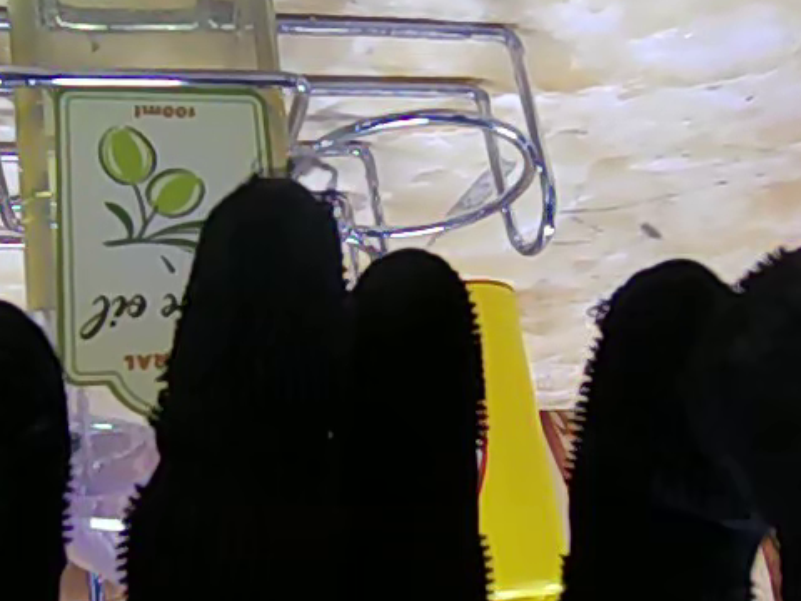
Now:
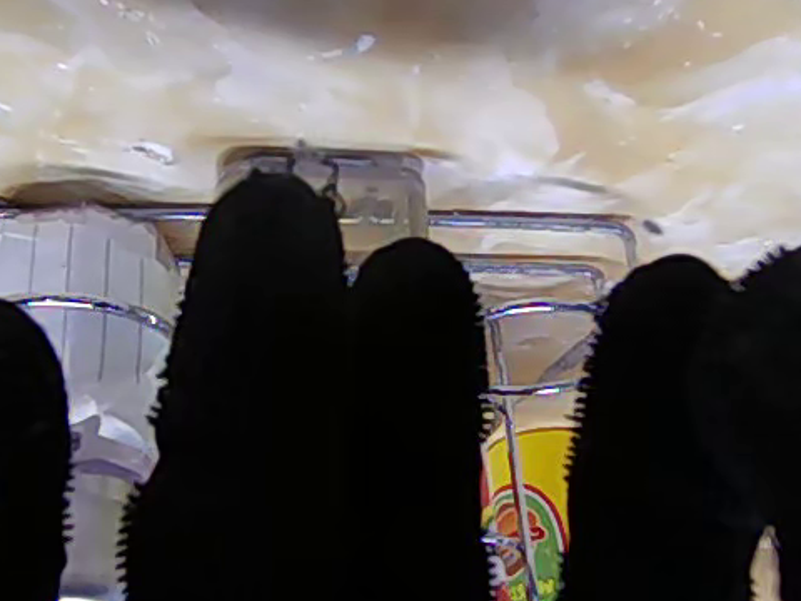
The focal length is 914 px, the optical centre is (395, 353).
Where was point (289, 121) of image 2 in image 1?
out of view
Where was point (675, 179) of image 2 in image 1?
out of view
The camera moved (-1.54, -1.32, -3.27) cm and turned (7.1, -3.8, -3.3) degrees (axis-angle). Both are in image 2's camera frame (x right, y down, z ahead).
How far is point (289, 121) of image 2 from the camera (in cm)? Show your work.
Match in image 1: out of view, so can't triangulate
Depth ≈ 19.1 cm
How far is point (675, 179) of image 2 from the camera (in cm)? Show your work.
Match in image 1: out of view, so can't triangulate
Depth ≈ 21.9 cm
